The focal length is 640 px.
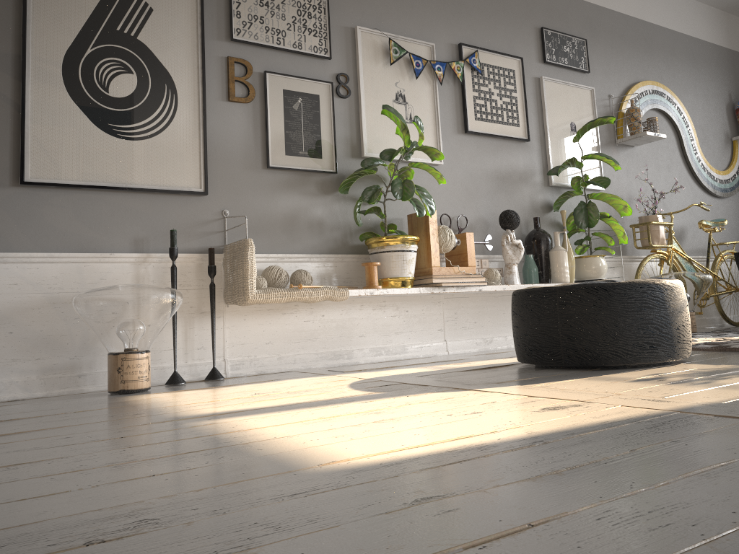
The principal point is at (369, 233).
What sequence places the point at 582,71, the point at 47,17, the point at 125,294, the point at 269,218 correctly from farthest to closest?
the point at 582,71, the point at 269,218, the point at 47,17, the point at 125,294

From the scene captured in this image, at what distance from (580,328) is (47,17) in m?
2.65

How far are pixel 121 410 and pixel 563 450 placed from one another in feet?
4.76

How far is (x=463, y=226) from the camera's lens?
13.2ft

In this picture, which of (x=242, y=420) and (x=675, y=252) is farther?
(x=675, y=252)

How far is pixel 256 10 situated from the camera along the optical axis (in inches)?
135

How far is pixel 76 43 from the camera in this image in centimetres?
290

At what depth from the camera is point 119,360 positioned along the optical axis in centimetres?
254

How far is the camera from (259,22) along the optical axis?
342 cm

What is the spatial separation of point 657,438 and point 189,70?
107 inches

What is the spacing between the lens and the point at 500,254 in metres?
4.18

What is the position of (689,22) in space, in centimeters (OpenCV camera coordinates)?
(293, -193, 585)

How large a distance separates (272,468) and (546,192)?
371 centimetres

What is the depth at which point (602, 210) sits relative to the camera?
4.81m

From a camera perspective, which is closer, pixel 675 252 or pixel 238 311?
pixel 238 311

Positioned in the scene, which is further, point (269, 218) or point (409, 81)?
point (409, 81)

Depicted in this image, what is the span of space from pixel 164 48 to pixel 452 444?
2.55 metres

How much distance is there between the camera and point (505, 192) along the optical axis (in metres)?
4.28

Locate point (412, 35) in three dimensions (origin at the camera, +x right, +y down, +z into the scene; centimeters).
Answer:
(27, -124, 402)

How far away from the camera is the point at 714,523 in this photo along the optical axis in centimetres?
75

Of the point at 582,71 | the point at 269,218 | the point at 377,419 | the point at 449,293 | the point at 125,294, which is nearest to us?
the point at 377,419

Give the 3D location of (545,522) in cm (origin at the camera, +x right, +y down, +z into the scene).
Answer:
(22, 36, 78)

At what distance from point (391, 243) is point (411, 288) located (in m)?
0.27
